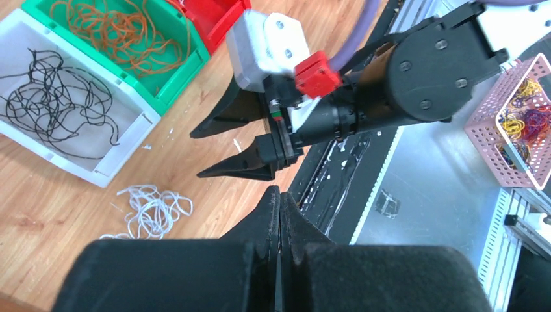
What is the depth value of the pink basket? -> 62.7 cm
